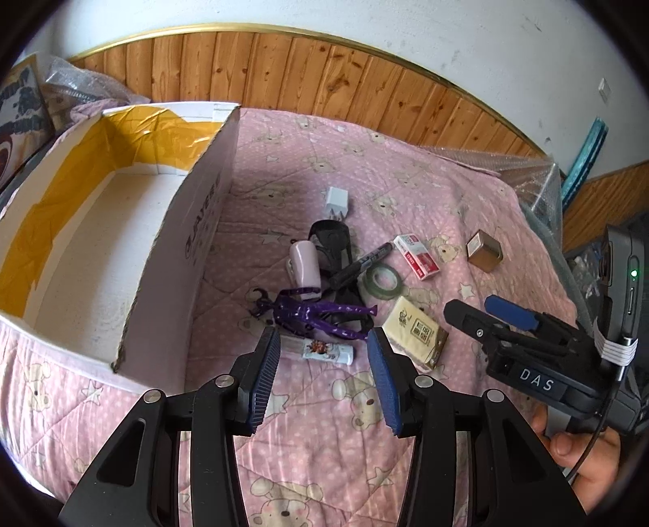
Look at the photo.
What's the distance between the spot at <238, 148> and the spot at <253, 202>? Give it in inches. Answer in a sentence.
It's about 6.1 inches.
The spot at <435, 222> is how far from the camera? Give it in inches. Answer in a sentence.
It's about 16.1 inches away.
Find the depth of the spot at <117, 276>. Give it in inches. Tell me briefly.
Somewhere near 8.1 inches.
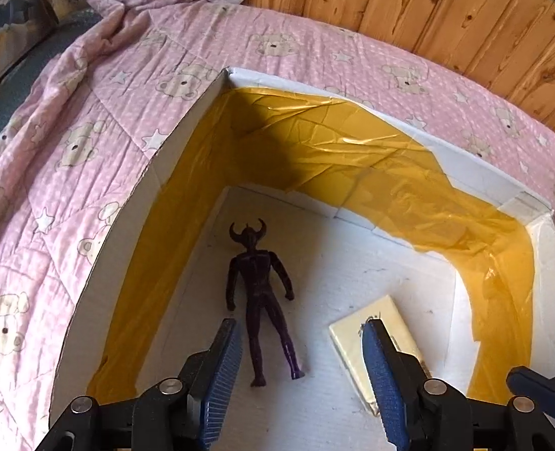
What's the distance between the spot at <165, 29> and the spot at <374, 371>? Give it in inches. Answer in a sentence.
It's about 17.6 inches.
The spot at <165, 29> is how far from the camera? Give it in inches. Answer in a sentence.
It's about 13.6 inches away.
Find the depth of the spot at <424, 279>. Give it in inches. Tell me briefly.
Somewhere near 9.5 inches.
